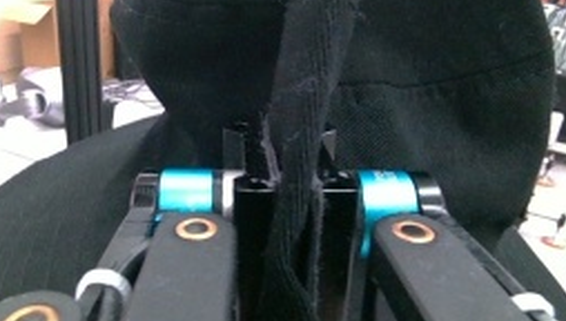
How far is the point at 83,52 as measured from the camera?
122.3 cm

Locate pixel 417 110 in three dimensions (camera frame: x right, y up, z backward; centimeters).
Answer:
(4.3, 1.6, -16.2)

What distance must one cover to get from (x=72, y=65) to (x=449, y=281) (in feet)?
4.386

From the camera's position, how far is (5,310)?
5.6 centimetres

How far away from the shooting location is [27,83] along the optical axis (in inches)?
87.49

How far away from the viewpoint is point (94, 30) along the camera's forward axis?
1220 millimetres

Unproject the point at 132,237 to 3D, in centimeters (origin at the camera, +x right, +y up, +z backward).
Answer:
(-2.5, -1.3, -7.8)

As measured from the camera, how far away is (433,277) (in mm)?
68

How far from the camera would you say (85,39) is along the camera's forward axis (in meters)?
1.210

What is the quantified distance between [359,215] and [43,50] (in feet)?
10.135

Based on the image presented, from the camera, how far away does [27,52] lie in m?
2.788

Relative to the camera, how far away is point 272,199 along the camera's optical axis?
3.45 inches

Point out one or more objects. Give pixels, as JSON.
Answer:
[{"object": "black cloth", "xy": [379, 32]}]

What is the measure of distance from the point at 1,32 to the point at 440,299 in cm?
328.2
